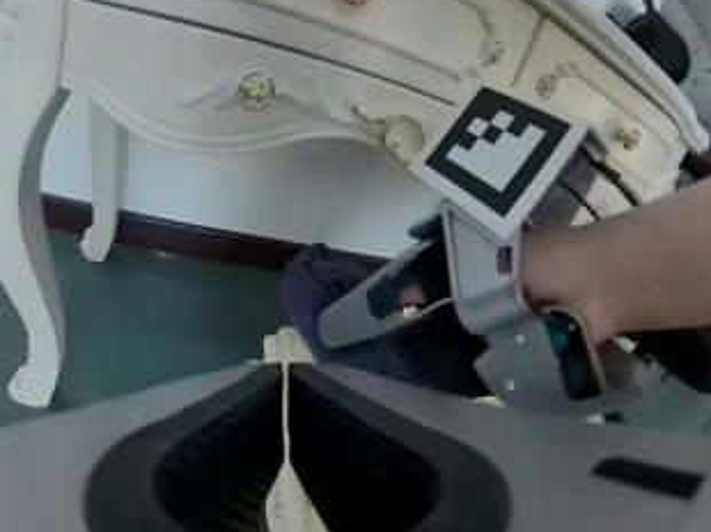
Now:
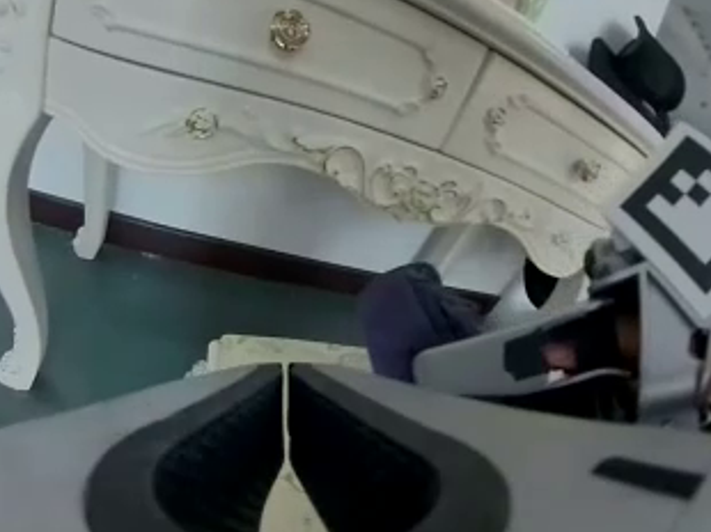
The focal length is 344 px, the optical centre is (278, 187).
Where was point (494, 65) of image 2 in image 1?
[545, 30]
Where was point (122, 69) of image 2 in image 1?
[161, 29]
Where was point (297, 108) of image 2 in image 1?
[356, 73]
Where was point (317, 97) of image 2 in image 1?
[378, 60]
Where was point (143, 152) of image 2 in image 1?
[184, 127]
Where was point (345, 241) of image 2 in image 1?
[365, 229]
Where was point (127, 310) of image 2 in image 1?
[144, 313]
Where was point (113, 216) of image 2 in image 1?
[123, 215]
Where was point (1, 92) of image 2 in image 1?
[10, 66]
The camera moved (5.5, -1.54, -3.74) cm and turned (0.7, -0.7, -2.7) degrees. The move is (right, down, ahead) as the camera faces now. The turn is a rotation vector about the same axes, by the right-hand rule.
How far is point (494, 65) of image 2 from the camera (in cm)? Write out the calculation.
Same point in image 1: (545, 30)
Lens distortion: too large to triangulate
Depth ≈ 31.3 cm
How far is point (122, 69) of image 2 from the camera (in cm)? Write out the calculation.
Same point in image 1: (161, 29)
Lens distortion: too large to triangulate
Depth ≈ 26.5 cm
